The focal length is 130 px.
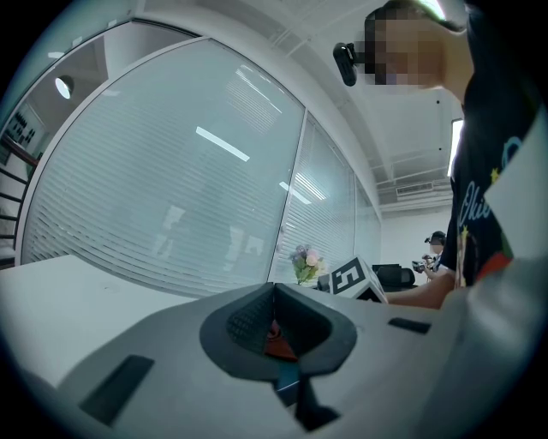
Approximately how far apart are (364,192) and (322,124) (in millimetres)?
1238

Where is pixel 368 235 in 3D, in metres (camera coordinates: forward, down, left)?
(1.688, 0.248, -1.417)

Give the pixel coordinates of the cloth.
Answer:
(276,342)

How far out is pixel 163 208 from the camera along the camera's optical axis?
361mm

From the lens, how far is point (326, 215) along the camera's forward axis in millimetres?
953

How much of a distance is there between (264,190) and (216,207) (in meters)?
0.245

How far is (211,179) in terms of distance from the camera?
0.471 metres

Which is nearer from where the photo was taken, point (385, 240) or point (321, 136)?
point (321, 136)

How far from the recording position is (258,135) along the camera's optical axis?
0.623 metres

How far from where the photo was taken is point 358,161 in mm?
1772

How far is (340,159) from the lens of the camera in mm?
1281

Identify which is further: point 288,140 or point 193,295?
point 288,140

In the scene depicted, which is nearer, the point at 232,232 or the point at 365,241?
the point at 232,232

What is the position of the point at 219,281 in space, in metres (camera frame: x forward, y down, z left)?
(0.457, 0.247, 0.216)

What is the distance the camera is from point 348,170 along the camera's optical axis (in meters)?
1.406

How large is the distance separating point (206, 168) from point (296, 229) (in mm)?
543

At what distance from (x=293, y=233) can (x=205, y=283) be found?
487 mm

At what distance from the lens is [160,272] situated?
1.098 feet
